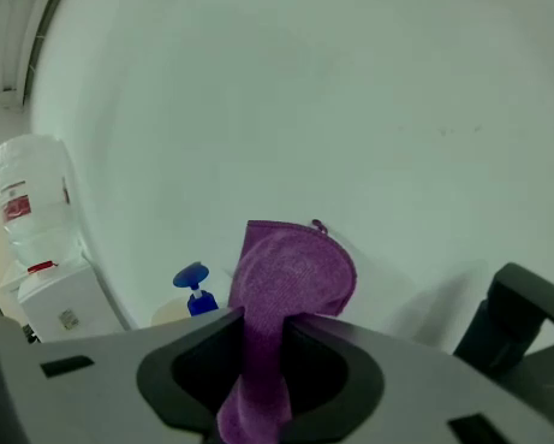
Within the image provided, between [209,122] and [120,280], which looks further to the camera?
[120,280]

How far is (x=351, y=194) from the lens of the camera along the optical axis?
145mm

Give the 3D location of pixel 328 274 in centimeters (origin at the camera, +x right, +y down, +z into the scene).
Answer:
(3.1, 3.1, 10.3)

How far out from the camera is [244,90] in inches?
5.69

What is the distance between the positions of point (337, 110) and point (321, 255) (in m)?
0.113

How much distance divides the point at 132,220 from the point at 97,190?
0.531 feet

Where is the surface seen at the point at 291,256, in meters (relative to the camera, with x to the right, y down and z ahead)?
(0.008, 0.020, 0.104)

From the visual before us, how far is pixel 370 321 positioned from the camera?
6.91 inches

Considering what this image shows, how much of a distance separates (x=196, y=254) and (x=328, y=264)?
186 mm

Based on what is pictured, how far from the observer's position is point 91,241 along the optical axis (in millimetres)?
400

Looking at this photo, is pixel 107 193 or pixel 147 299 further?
pixel 147 299

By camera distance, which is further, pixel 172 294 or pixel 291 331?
pixel 172 294

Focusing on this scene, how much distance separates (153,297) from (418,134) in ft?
1.609

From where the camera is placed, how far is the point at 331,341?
0.068m

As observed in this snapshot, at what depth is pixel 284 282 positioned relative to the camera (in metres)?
0.099

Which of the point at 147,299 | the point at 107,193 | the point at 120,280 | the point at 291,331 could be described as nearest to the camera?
the point at 291,331

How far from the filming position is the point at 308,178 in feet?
0.500

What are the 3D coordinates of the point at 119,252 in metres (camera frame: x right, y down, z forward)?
(-0.359, 0.071, 0.327)

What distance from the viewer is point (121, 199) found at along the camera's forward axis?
0.260 metres

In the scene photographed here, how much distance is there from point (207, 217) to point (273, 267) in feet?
0.428

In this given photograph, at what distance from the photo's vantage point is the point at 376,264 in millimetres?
155

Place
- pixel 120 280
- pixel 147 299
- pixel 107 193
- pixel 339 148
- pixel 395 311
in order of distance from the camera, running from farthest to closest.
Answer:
pixel 120 280 > pixel 147 299 > pixel 107 193 > pixel 395 311 > pixel 339 148

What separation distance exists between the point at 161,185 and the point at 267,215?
0.156 m
